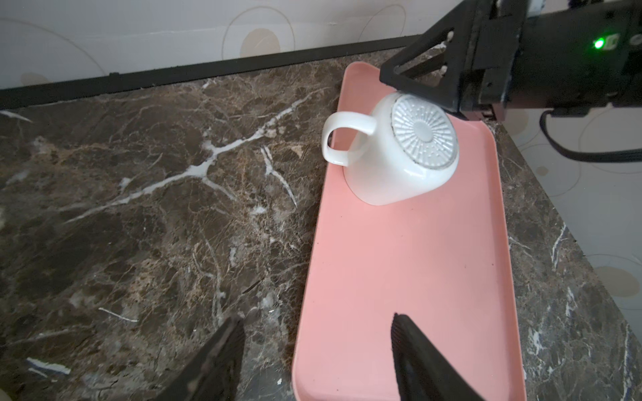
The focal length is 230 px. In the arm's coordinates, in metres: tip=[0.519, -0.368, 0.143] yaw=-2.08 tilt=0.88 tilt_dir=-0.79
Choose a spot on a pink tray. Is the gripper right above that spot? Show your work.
Pink tray: at (415, 256)
Going straight down, the gripper lands at: (273, 311)
Gap right in the image: about 0.162 m
Gap up in the image: about 0.050 m
Image right, in the arm's axes = (cos(yaw), sin(yaw)) = (cos(-2.08), sin(-2.08)) = (-0.487, -0.873)
Image up, in the arm's axes = (-sin(yaw), cos(yaw)) = (0.873, -0.487)
Move = gap right * image right + gap up * image up = 0.162 * (-0.487, -0.873) + 0.050 * (0.873, -0.487) = (-0.035, -0.166) m
New position = tip + move = (0.519, -0.368) + (-0.035, -0.166) = (0.484, -0.534) m
Distance to move = sqrt((-0.035)^2 + (-0.166)^2) = 0.170 m
Lined up (within 0.02 m)? 0.170 >= 0.02, so no
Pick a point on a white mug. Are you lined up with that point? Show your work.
White mug: at (400, 159)
Going straight down, the gripper lands at: (273, 311)
Gap right in the image: about 0.086 m
Gap up in the image: about 0.112 m
Image right, in the arm's axes = (cos(yaw), sin(yaw)) = (cos(-2.08), sin(-2.08)) = (-0.487, -0.873)
Image up, in the arm's axes = (-sin(yaw), cos(yaw)) = (0.873, -0.487)
Move = gap right * image right + gap up * image up = 0.086 * (-0.487, -0.873) + 0.112 * (0.873, -0.487) = (0.056, -0.130) m
New position = tip + move = (0.519, -0.368) + (0.056, -0.130) = (0.575, -0.498) m
Distance to move = sqrt(0.056^2 + (-0.130)^2) = 0.142 m
Lined up (within 0.02 m)? 0.142 >= 0.02, so no
